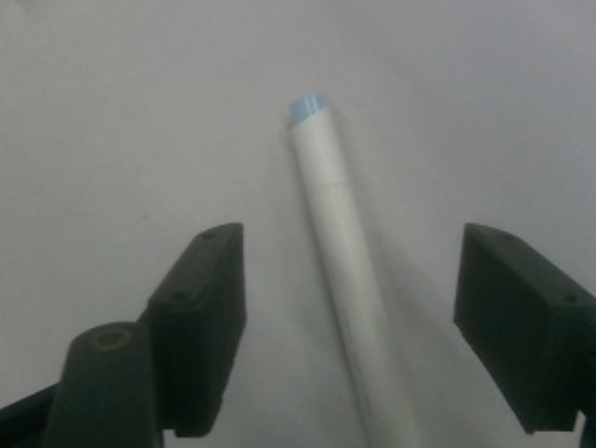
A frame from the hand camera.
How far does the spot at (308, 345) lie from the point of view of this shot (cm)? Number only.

12.8

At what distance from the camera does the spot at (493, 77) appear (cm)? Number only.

14.1

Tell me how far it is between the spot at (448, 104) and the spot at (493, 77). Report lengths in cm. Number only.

1.8

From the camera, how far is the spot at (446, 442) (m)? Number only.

0.122

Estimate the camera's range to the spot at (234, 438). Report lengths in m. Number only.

0.124

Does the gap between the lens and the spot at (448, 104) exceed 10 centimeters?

Yes

